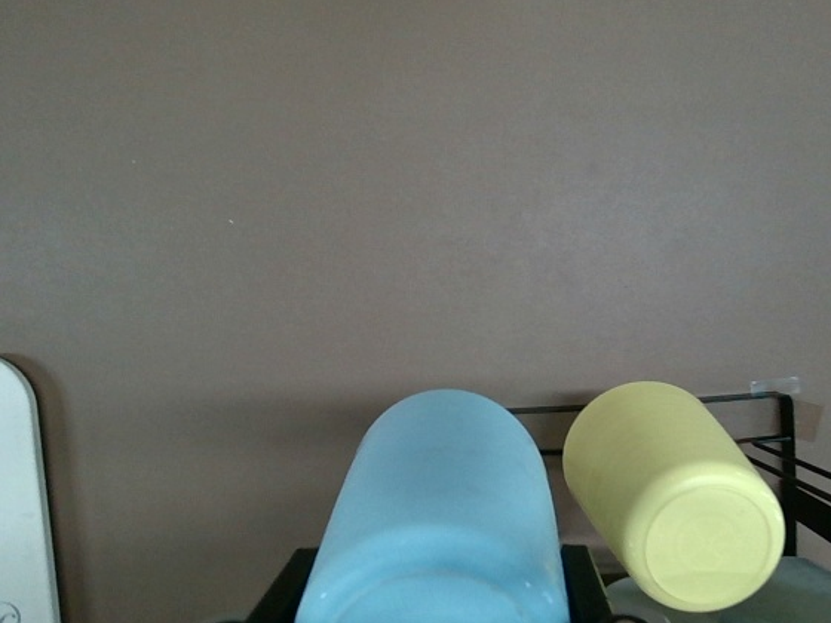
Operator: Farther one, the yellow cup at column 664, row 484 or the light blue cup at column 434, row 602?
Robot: The yellow cup.
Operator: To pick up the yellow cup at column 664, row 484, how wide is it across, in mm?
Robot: 60 millimetres.
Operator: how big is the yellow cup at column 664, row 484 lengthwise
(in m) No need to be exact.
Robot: 0.10 metres.
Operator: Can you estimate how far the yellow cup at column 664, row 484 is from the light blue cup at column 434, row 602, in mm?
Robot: 111 millimetres.
